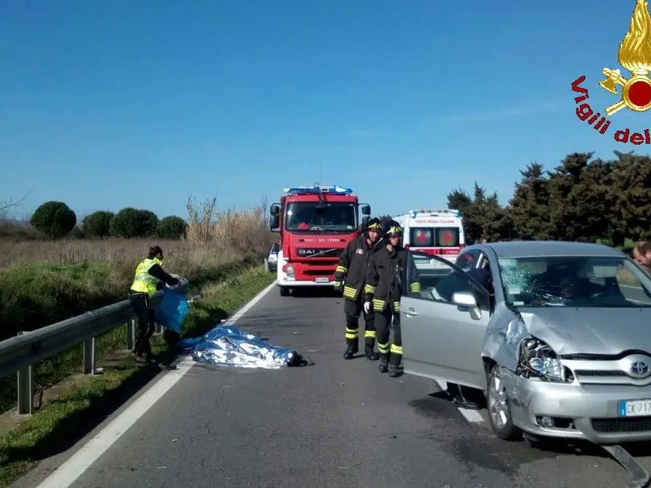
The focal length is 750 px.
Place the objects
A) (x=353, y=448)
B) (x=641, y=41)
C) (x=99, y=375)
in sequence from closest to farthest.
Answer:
1. (x=353, y=448)
2. (x=99, y=375)
3. (x=641, y=41)

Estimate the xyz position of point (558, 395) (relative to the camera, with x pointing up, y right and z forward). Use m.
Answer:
(-1.07, 1.64, 5.22)

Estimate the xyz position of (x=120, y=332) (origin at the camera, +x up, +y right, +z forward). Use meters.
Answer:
(-1.45, -3.36, 12.40)

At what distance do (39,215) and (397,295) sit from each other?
133 ft

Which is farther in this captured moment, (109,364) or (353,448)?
(109,364)

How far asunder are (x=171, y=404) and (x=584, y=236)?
1361 inches

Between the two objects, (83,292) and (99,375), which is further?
(83,292)

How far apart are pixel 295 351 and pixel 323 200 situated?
963cm

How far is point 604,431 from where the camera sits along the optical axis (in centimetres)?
521

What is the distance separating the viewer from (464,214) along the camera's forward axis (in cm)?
5343

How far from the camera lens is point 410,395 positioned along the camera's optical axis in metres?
8.01

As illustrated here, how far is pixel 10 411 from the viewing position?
730cm

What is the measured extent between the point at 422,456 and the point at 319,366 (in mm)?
4173

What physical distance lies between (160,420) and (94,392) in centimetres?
131

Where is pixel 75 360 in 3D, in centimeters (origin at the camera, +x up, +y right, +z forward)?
(-159, -341, 1036)

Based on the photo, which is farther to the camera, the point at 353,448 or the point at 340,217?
the point at 340,217

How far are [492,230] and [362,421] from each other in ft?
134

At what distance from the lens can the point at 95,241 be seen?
34820mm

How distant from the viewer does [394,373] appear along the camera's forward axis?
9.10 metres

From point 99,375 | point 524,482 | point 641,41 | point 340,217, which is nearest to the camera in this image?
point 524,482

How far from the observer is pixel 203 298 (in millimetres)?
19191

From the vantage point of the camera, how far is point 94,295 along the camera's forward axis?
15.5 m

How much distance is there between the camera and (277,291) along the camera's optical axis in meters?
22.3
